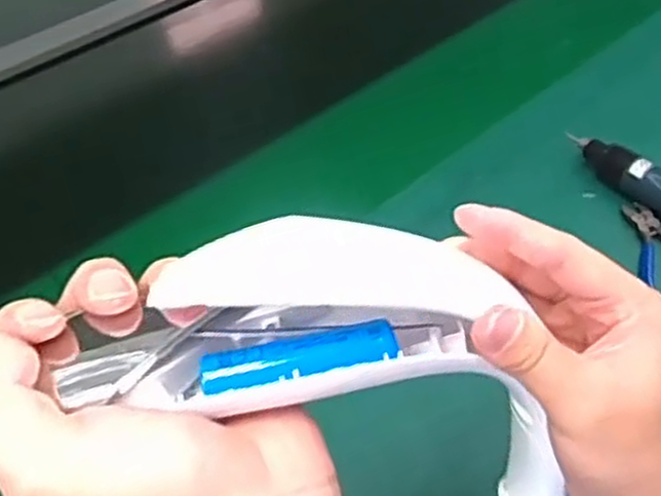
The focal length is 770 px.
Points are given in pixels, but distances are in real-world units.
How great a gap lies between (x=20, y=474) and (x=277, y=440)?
0.07m

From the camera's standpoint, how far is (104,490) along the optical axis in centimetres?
25.1

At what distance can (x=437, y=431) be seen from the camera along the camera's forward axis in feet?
1.58

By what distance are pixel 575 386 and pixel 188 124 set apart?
1.30 m

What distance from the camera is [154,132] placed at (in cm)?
152.2

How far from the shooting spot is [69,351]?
0.29 metres

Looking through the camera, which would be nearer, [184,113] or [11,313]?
[11,313]

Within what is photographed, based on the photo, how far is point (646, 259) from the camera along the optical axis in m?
0.57

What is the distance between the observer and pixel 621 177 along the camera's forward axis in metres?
0.60

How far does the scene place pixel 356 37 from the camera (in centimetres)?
144.3

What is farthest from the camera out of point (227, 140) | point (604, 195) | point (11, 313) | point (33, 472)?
point (227, 140)

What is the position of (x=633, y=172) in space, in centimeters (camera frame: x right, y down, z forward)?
(24.9, -6.1, 59.4)

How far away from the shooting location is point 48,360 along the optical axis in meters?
0.29

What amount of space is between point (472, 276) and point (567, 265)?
0.04m

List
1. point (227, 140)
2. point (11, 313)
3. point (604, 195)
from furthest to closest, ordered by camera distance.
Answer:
point (227, 140) > point (604, 195) > point (11, 313)

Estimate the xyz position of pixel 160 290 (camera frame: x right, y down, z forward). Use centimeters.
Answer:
(-4.9, 1.1, 25.9)

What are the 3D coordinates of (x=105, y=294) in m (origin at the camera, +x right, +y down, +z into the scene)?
(-0.073, 0.013, 0.289)

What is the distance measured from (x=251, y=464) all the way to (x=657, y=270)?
15.67 inches

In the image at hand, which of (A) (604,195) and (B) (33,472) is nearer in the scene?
(B) (33,472)

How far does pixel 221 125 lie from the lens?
1.48 m

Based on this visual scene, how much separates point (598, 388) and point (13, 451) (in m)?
0.19

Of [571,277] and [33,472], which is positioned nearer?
[33,472]

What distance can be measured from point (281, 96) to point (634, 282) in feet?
3.93
